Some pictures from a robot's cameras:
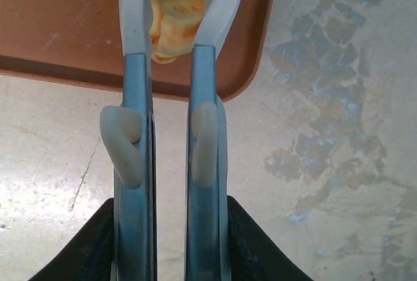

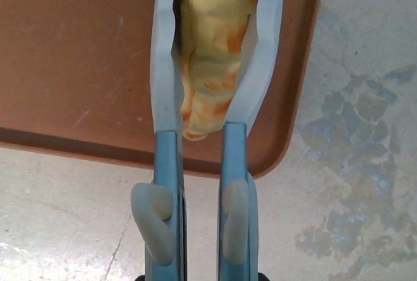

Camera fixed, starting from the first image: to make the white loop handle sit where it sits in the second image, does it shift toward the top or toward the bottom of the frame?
Toward the bottom.
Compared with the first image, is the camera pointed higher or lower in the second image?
Higher.
